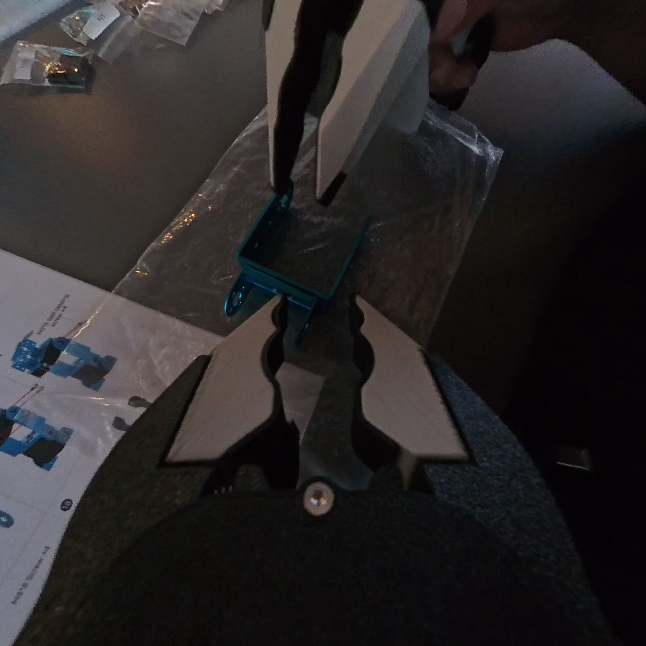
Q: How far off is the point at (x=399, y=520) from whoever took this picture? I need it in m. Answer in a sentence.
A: The camera sees the point at (x=399, y=520) at a depth of 0.05m.
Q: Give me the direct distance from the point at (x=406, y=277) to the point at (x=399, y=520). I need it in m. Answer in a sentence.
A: A straight line from the point at (x=406, y=277) to the point at (x=399, y=520) would be 0.15m long.
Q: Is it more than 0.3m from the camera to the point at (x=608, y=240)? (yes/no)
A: No
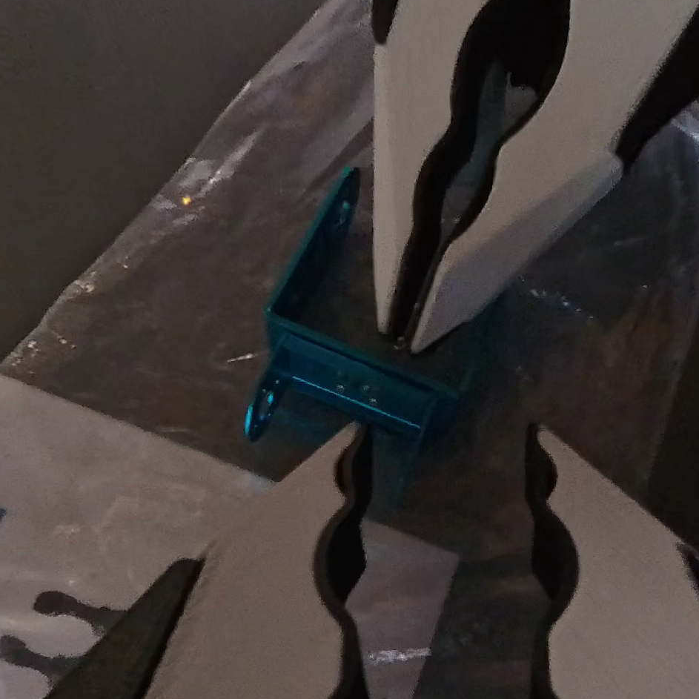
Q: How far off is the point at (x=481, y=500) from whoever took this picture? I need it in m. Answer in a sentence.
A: The camera sees the point at (x=481, y=500) at a depth of 0.16m.
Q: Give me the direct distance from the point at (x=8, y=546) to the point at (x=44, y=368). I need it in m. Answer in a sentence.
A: A straight line from the point at (x=8, y=546) to the point at (x=44, y=368) would be 0.05m long.
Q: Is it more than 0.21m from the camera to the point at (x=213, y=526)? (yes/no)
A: No
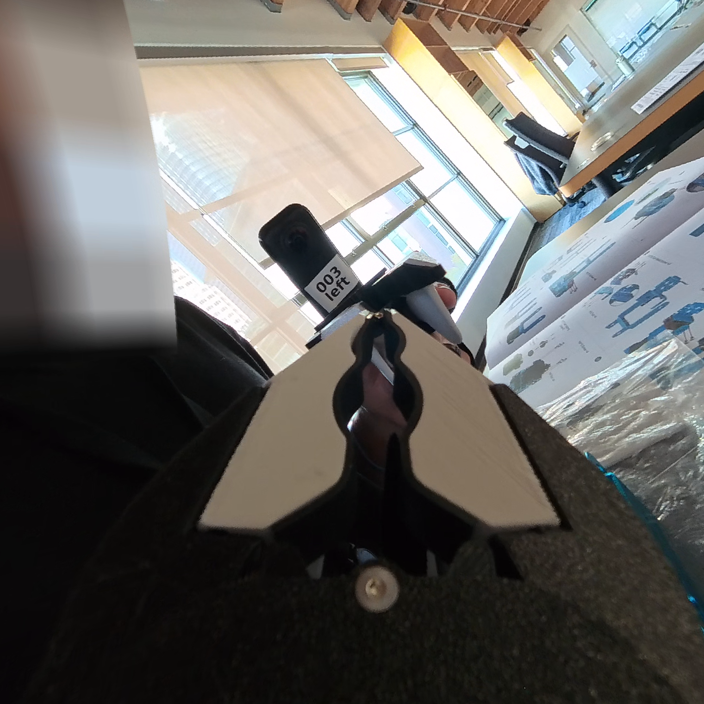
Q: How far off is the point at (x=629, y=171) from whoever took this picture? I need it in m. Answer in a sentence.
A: The camera sees the point at (x=629, y=171) at a depth of 1.11m.
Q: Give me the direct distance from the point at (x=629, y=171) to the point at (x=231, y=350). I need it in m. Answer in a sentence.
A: A straight line from the point at (x=629, y=171) to the point at (x=231, y=350) would be 1.38m long.
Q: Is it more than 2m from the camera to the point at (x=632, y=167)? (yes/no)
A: No
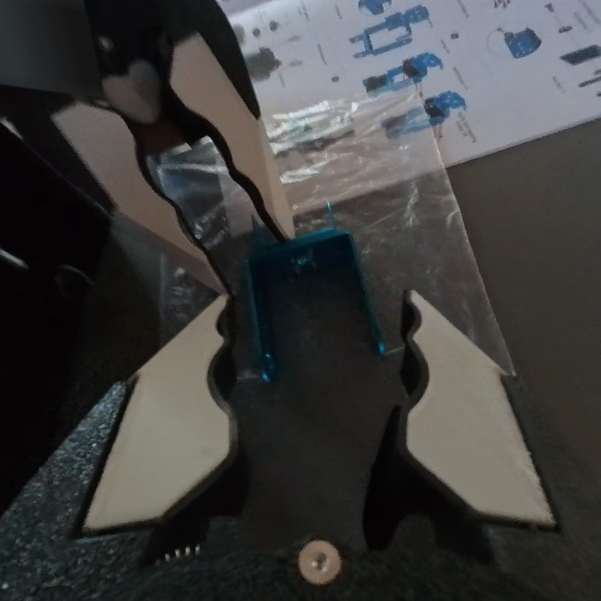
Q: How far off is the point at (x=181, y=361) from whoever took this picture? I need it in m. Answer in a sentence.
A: The camera sees the point at (x=181, y=361) at a depth of 0.10m.
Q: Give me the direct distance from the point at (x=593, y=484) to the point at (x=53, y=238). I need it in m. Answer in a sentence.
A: A straight line from the point at (x=593, y=484) to the point at (x=53, y=238) would be 0.27m long.
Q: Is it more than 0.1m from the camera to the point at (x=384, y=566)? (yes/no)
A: No
